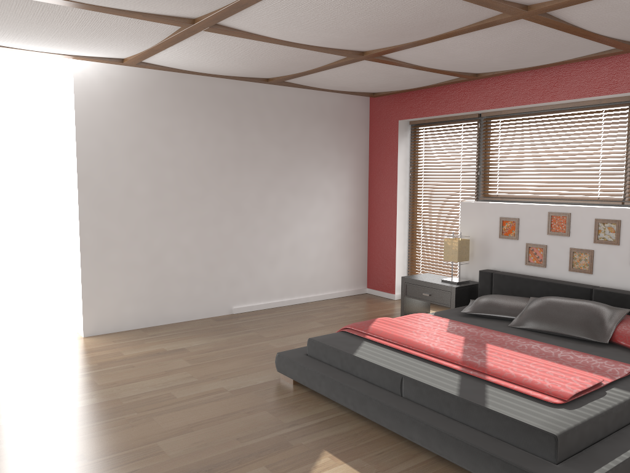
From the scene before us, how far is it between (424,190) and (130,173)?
10.6 ft

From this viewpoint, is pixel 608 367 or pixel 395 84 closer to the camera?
pixel 608 367

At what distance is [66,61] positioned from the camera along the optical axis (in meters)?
4.81

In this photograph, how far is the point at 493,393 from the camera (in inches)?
111

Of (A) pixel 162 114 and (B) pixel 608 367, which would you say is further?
(A) pixel 162 114

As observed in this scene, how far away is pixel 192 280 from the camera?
5463 millimetres

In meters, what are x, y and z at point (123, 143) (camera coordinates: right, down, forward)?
(-1.74, -0.84, 4.95)

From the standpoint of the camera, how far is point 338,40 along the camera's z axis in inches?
144

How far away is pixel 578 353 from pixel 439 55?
2.31 metres

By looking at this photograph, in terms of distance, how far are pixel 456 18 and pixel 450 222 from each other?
10.1ft

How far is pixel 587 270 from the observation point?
452 cm

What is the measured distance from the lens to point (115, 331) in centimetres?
505

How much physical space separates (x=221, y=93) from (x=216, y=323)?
229 cm

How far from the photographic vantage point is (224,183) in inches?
220

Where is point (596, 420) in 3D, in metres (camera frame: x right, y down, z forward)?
(1.32, 0.86, 2.55)

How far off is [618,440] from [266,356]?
8.40 ft

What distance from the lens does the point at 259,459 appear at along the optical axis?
9.03 feet

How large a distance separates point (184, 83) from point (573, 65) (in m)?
3.50

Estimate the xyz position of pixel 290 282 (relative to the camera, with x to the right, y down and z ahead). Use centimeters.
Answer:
(-28, 52, 618)

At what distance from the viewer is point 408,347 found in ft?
11.5

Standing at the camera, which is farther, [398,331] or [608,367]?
[398,331]

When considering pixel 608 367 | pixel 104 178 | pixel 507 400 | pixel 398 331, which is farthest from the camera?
pixel 104 178

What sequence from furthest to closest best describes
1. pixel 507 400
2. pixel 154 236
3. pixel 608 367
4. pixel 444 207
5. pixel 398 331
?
pixel 444 207 > pixel 154 236 > pixel 398 331 > pixel 608 367 > pixel 507 400
